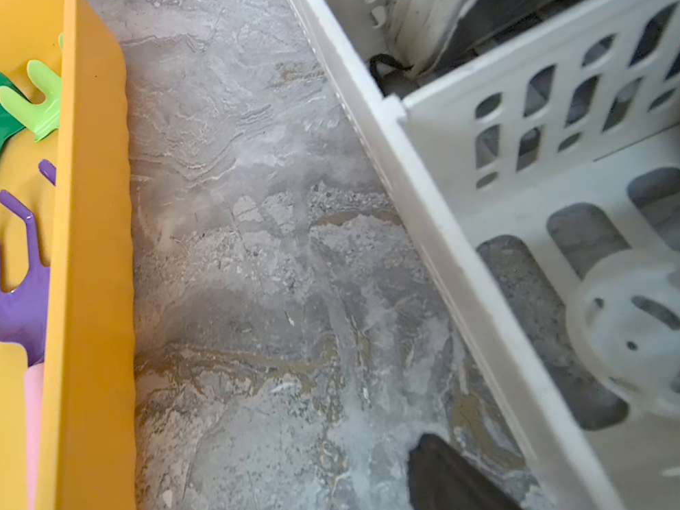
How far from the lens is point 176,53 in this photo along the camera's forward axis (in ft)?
0.862

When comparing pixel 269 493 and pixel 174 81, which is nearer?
pixel 269 493

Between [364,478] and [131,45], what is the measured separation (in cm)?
26.8

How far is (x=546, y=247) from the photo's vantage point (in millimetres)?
183

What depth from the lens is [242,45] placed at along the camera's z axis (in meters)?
0.251

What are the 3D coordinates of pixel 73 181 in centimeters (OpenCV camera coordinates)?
(-10.6, -2.7, 16.3)

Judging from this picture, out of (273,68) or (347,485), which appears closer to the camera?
(347,485)

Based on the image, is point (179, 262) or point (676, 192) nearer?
point (676, 192)

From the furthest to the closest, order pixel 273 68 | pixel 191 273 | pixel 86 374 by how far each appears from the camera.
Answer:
pixel 273 68 → pixel 191 273 → pixel 86 374

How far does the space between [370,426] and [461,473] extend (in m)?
0.100

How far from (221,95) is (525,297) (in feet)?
0.547

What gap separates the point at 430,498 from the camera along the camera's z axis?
99 millimetres

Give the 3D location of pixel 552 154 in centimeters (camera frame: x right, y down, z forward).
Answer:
(6.3, -3.1, 17.0)

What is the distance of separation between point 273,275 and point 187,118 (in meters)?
0.105

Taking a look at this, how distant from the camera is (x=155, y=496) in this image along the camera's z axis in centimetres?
19.5

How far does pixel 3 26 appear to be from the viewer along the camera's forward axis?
24.0cm

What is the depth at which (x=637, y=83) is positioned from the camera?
0.487 ft

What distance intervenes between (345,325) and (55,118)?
0.226 meters

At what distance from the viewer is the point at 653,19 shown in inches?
5.15

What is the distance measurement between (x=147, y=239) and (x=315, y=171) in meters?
0.096

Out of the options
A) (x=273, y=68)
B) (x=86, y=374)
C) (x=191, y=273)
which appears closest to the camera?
(x=86, y=374)

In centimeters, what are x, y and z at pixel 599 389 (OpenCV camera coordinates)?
(7.0, 3.5, 16.8)

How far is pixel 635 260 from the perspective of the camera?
0.167m
